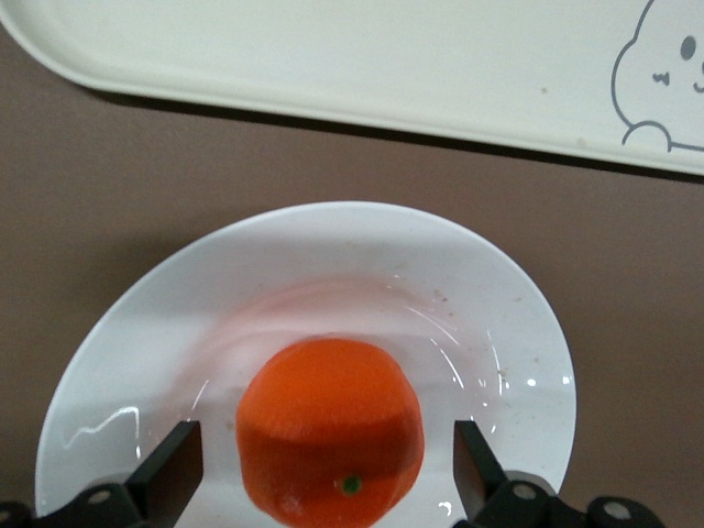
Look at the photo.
Give the depth of pixel (363, 352) relative to the camera. Report lengths in millimetres. Answer: Roughly 170 mm
Point to an orange, then give the depth in millimetres. If it isn't there, say "none". Answer: (330, 422), 145 mm
Is there a white plate in this image? Answer: Yes
what depth is pixel (450, 163) at
Report lengths in millimetres. Answer: Roughly 194 mm
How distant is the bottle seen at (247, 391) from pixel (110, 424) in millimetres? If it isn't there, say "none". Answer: none
